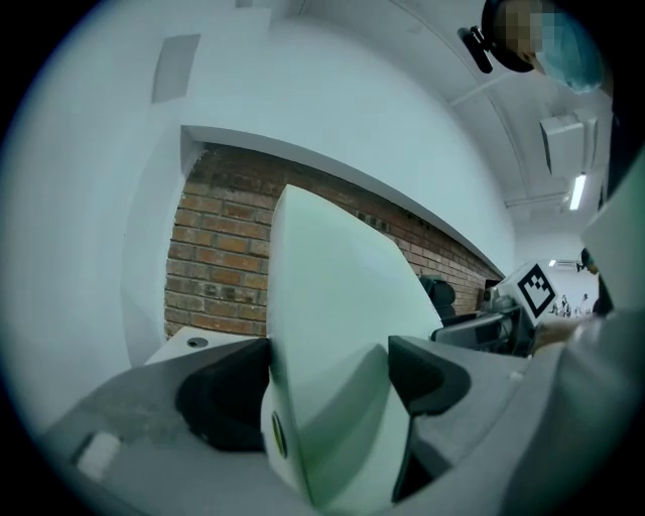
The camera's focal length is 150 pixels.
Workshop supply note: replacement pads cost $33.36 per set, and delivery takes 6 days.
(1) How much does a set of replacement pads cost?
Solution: $33.36
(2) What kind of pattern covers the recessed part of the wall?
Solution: rows of bricks
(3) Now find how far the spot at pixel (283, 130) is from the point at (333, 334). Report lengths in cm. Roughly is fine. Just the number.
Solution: 56
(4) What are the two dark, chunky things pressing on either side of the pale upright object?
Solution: gripper fingers
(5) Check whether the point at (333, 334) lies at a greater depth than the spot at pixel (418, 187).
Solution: No.
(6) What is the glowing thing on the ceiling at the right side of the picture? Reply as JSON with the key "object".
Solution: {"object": "ceiling light"}
